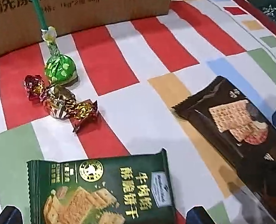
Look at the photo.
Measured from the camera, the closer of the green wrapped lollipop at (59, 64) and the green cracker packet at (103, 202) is the green cracker packet.
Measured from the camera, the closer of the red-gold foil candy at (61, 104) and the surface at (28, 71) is the red-gold foil candy at (61, 104).
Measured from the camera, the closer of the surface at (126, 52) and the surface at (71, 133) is the surface at (71, 133).
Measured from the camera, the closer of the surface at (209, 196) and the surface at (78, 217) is the surface at (78, 217).
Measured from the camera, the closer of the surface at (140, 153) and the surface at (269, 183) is the surface at (269, 183).
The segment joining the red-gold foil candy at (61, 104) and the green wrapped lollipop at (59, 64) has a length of 1.4 in.
